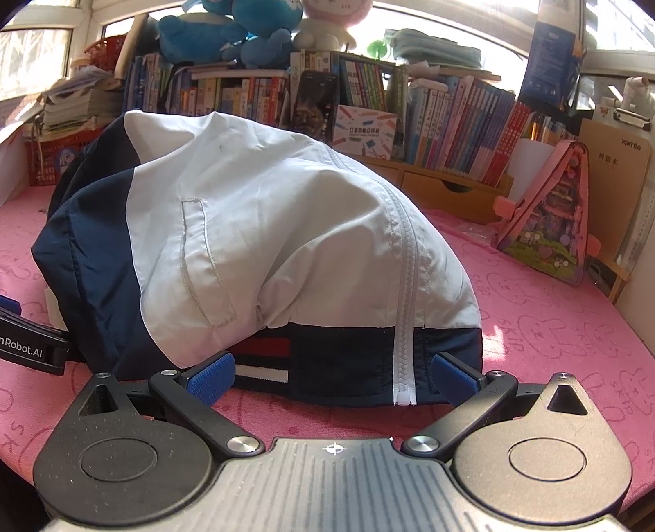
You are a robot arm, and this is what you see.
Question: The pink toy house at (549, 213) further away than the jacket at (254, 228)?
Answer: yes

Question: The welt pocket at (204, 262) further away than point (95, 129)?
Answer: no

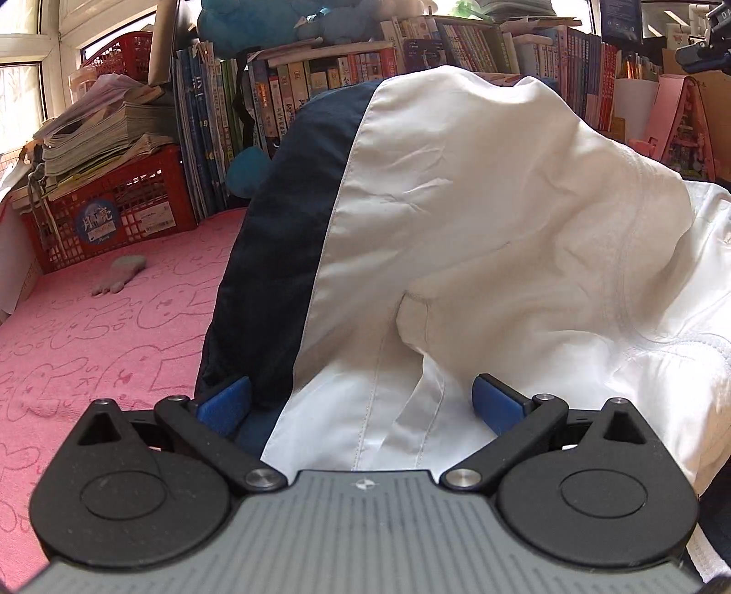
Question: The pink mat at (92, 329) further away than point (529, 68)?
Answer: no

Question: The red crate at (114, 215) further away than the small grey toy at (119, 274)?
Answer: yes

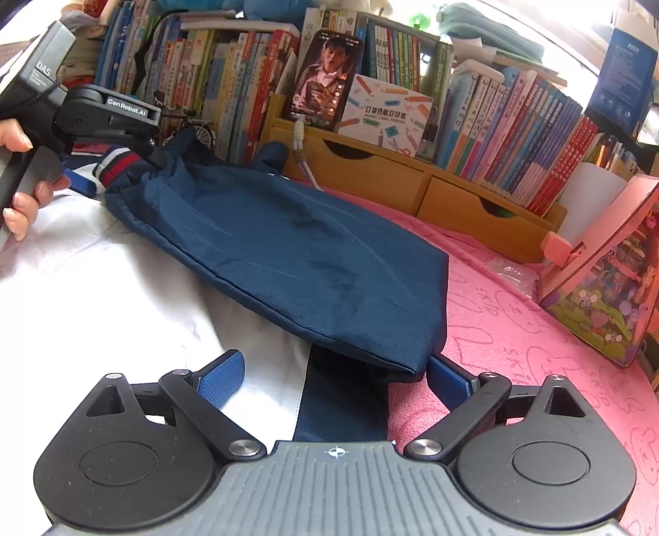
Question: The pink cover at (515, 330) further away than point (395, 135)?
Answer: no

Question: The cuff at (113, 165) further away than the phone at (328, 78)?
Answer: no

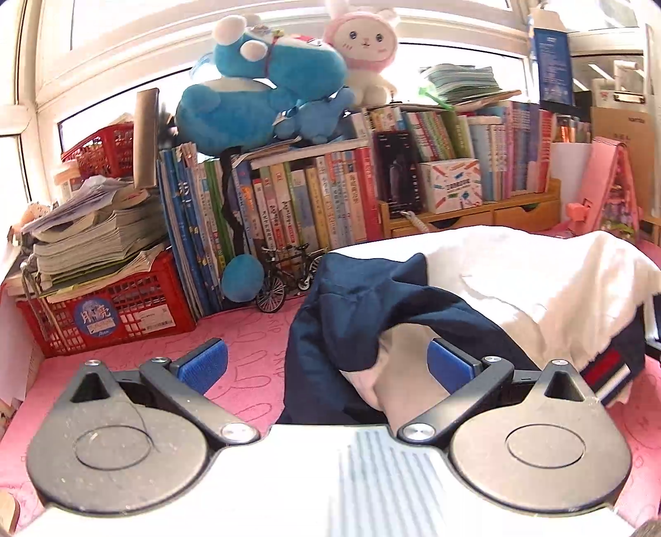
Question: The blue plush toy at (256, 91) further away than the pink rabbit plush at (364, 50)?
Answer: no

Question: Point (343, 43) further away than the red crate at (108, 314)?
Answer: yes

